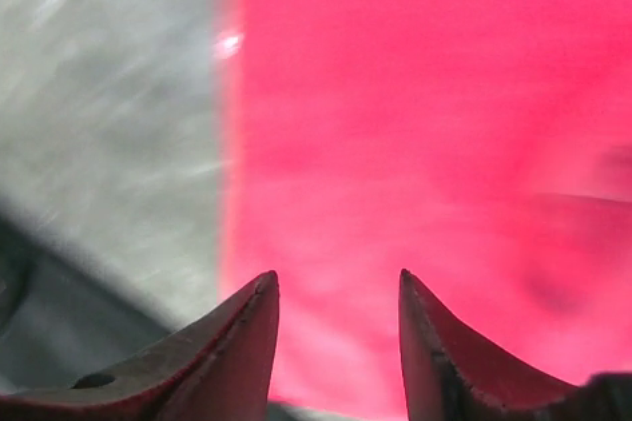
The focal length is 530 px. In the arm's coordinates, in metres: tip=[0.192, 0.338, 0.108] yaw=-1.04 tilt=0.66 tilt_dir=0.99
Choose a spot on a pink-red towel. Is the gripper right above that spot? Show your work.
Pink-red towel: pixel (452, 104)
Spot straight below the gripper: (417, 203)
Offset right in the picture ≈ 0.014 m
Offset up in the picture ≈ 0.044 m
Picture right, in the arm's axes = (cos(yaw), sin(yaw)) = (cos(-1.04), sin(-1.04)) = (0.506, -0.862)
Picture up, in the arm's axes = (-sin(yaw), cos(yaw)) = (0.862, 0.506)
Move = offset right * picture right + offset up * picture up = 0.014 * (0.506, -0.862) + 0.044 * (0.862, 0.506) = (0.045, 0.010) m
Target = tip + move = (0.192, 0.338) + (0.045, 0.010) = (0.237, 0.348) m
Length of the move = sqrt(0.045^2 + 0.010^2) = 0.046 m
Lined up (within 0.02 m)? 0.046 >= 0.02, so no
